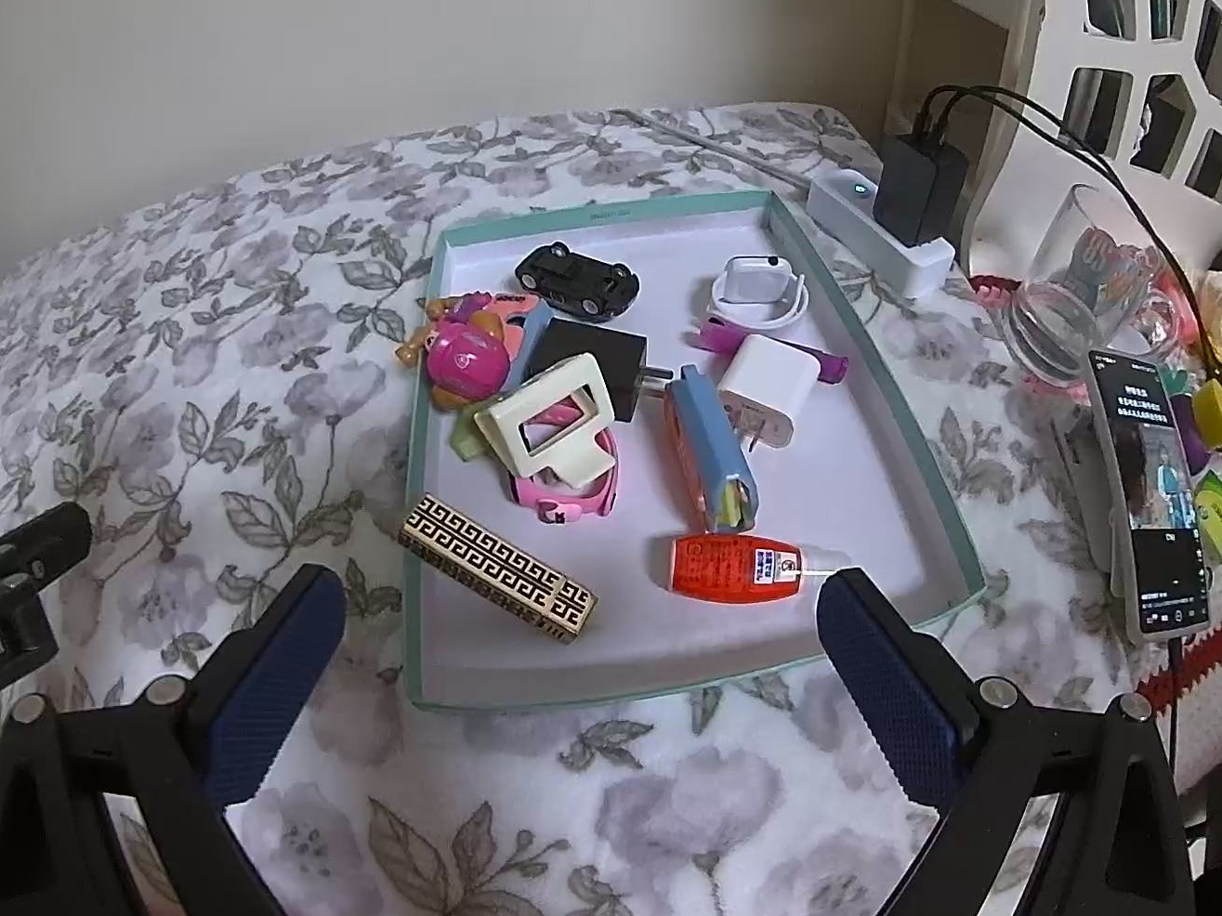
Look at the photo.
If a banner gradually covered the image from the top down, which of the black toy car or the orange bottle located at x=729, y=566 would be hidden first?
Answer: the black toy car
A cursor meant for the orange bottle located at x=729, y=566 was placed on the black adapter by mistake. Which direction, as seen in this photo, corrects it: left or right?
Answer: left
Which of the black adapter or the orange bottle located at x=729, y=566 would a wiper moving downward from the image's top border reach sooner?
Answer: the black adapter
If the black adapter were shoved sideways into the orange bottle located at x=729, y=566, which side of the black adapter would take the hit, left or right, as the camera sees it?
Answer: left
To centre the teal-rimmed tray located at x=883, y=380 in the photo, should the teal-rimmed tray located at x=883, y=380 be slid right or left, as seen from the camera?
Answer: left
